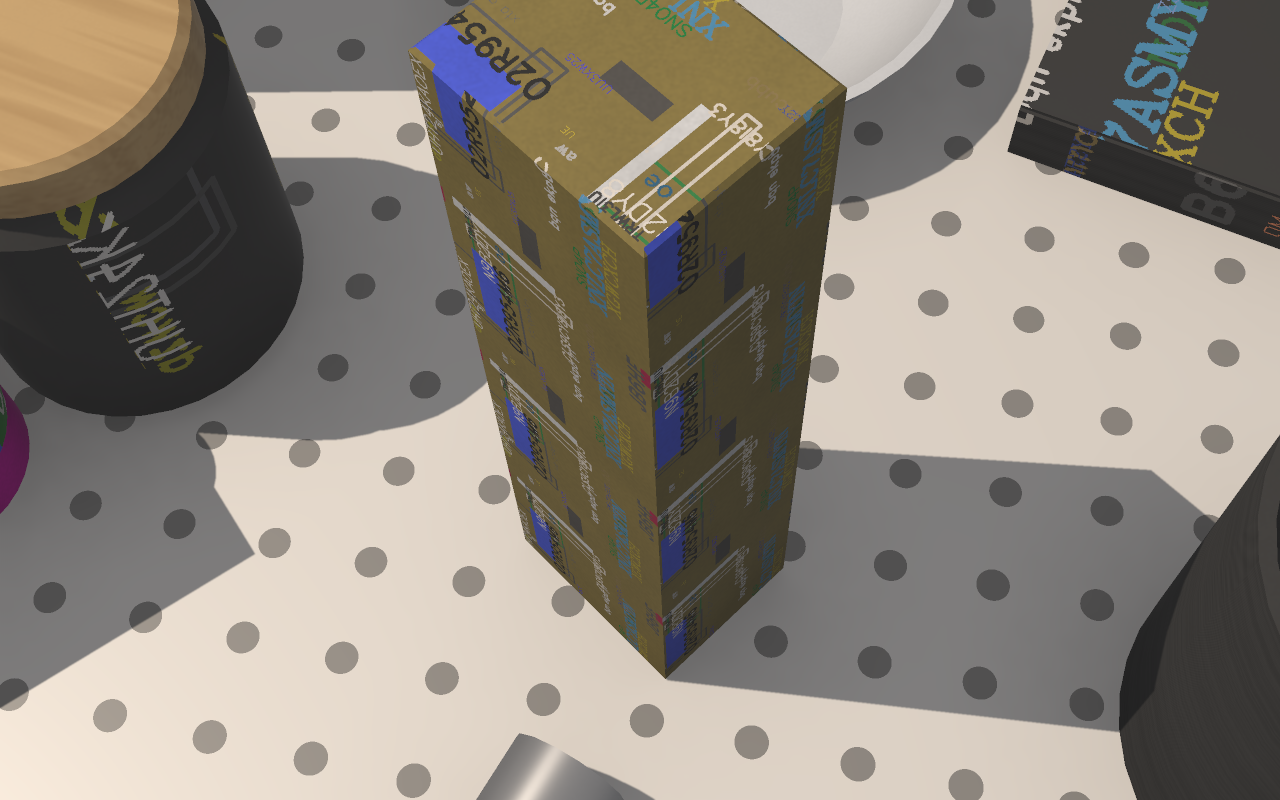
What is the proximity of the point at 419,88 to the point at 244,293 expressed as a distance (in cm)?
16.1

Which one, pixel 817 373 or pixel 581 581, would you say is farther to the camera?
pixel 817 373

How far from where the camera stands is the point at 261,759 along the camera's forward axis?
0.369 meters

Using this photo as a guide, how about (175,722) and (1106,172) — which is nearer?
(175,722)

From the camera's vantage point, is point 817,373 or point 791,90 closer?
point 791,90

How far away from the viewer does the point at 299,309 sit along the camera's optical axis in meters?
0.419

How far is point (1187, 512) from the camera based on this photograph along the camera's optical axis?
15.31 inches

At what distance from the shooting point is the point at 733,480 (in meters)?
0.309

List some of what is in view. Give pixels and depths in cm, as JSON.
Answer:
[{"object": "box", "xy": [640, 285], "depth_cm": 22.1}]

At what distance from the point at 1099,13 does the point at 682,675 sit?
199mm

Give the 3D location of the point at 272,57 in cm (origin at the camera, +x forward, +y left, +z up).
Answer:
(45.4, 9.8, 9.2)

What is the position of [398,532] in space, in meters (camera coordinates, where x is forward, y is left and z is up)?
(0.392, 0.056, -0.031)

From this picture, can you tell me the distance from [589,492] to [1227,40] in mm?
219

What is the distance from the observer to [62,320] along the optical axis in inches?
14.14

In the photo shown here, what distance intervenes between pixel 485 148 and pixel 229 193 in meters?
0.144

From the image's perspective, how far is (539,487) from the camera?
34.3 cm

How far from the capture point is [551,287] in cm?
25.1

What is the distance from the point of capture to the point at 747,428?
294 mm
